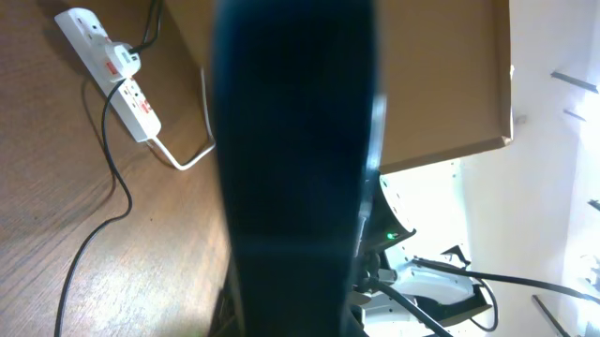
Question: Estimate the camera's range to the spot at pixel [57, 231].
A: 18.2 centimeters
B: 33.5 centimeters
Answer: B

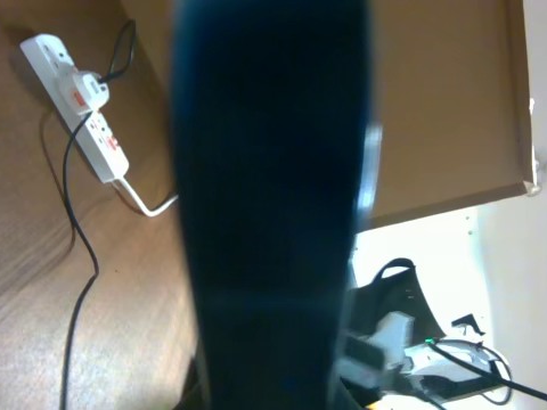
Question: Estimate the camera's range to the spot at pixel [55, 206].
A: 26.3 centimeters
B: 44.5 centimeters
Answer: B

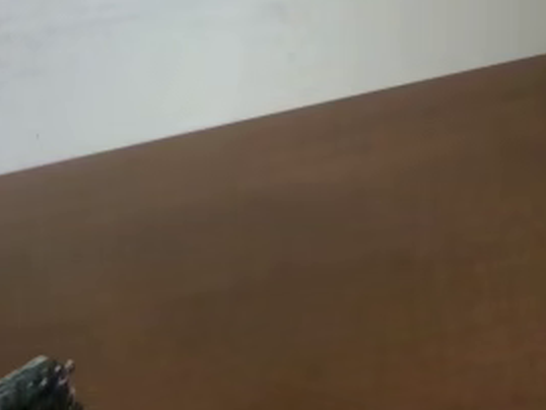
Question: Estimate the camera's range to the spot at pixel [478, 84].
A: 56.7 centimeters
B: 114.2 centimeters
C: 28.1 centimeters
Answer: A

